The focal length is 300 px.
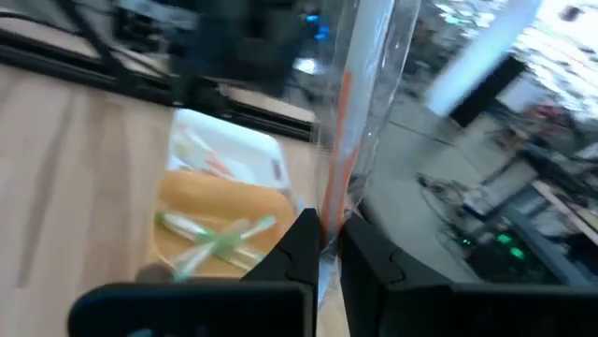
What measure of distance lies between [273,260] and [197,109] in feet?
2.073

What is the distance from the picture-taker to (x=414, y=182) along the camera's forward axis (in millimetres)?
3470

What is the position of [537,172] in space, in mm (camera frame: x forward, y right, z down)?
(3249, 2581, 29)

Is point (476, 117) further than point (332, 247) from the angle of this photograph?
Yes

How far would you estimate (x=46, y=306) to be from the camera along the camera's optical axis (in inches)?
11.89

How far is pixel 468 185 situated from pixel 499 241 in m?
1.288

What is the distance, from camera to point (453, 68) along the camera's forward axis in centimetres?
465.0

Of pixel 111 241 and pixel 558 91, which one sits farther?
pixel 558 91

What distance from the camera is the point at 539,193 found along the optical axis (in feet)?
9.571

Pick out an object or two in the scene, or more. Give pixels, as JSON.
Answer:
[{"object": "orange-handled toothbrush", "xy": [345, 111]}]

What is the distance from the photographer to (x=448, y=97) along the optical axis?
187.89 inches

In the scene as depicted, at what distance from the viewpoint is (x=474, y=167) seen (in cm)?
430.3

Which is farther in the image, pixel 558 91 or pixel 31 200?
pixel 558 91

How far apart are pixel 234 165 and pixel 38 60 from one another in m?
0.368

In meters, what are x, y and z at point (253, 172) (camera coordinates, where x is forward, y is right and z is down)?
(0.611, -0.090, 0.005)

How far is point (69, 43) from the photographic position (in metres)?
0.575

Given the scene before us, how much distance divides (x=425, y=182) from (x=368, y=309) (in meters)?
3.788

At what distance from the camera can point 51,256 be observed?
0.334m
